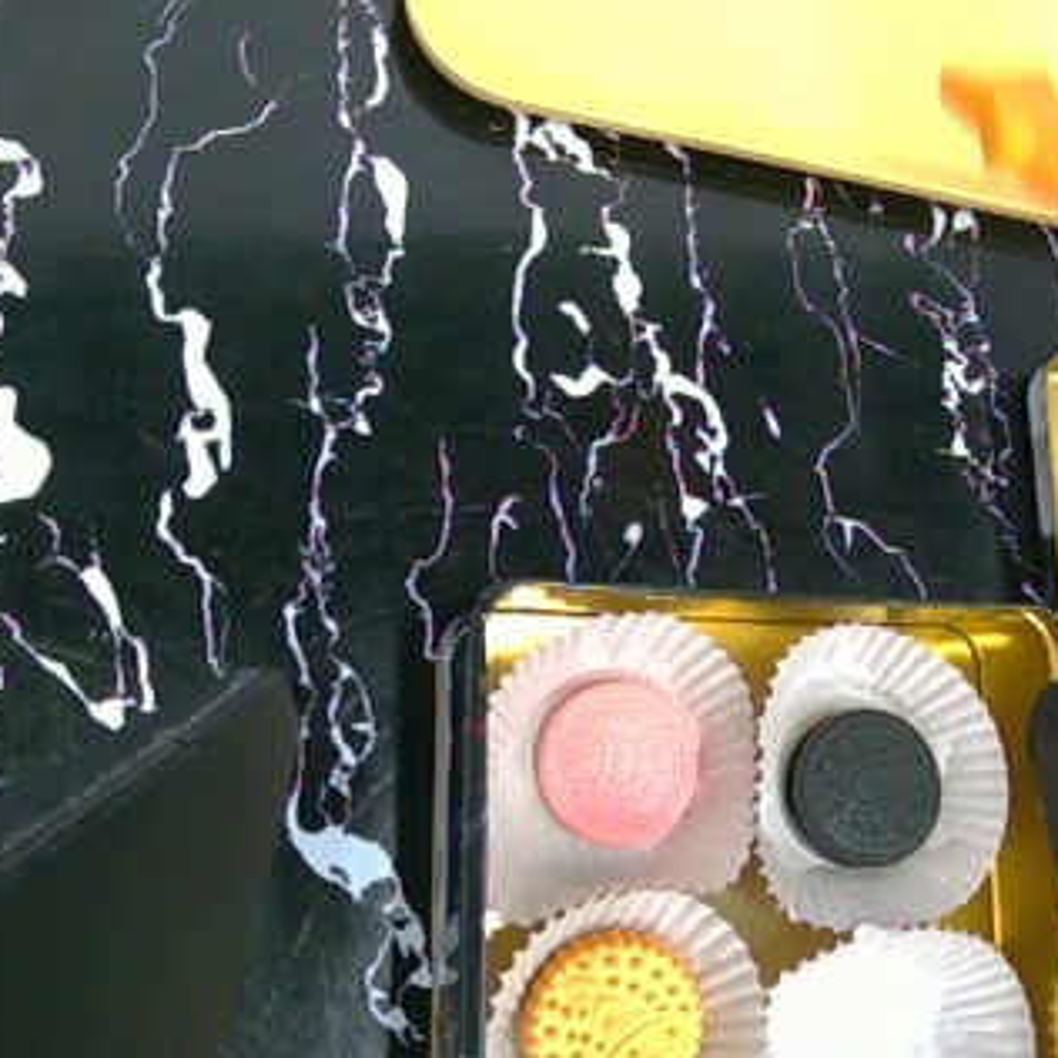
Q: If the yellow tray @ (788, 41) were pushed a little toward the left edge of the frame, would it get farther from the centre?
A: no
Q: If this photo were flipped upside down, would the pink cookie @ (617, 761) appear above the orange cookie @ (611, 1029)?
A: no
